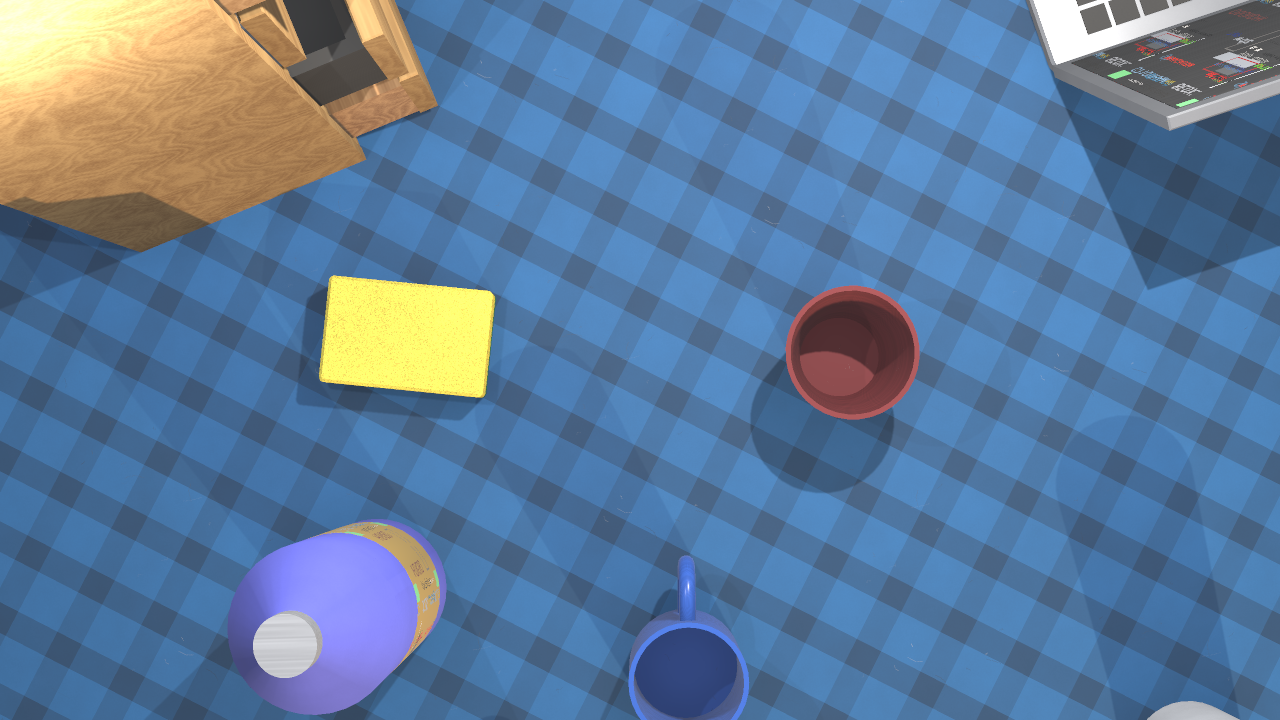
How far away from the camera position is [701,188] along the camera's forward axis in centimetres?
120.9

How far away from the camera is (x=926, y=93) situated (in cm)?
121.1

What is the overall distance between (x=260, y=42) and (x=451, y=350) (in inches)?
12.60

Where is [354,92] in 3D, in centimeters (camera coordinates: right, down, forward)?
(-16.7, -15.6, 111.2)

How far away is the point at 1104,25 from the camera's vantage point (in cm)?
119.9

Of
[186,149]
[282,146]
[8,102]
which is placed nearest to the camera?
[8,102]

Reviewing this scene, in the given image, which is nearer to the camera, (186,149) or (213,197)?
(186,149)

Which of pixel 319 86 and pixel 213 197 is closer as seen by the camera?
pixel 319 86

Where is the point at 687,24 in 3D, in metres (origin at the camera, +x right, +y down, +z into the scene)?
(0.030, -0.214, 1.212)

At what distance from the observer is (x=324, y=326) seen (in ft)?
3.861

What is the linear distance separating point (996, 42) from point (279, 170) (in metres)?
0.458

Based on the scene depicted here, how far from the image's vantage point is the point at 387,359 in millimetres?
1174

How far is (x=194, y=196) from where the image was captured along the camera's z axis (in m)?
1.108

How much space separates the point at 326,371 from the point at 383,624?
261 mm

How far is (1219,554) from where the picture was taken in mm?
1201

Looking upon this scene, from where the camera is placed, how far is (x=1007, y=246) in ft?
3.961

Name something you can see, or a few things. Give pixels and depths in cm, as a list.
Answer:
- bottle (335,614): 92.5 cm
- cup (852,352): 120.1 cm

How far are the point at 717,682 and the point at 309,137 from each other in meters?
0.421
